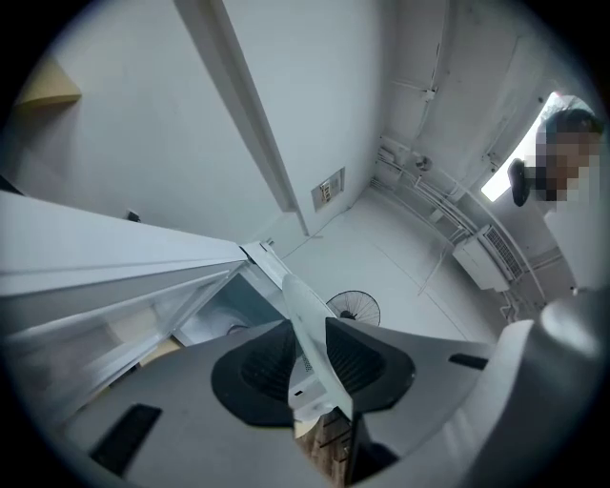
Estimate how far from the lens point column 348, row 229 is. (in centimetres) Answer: 220.9 centimetres
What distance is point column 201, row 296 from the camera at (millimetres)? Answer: 177 millimetres
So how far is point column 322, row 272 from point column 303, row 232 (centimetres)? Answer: 63.2 centimetres
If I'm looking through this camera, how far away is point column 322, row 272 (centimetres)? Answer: 200.5 centimetres
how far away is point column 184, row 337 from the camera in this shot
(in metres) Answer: 0.198 metres
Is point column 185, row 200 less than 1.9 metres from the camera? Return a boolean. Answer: true
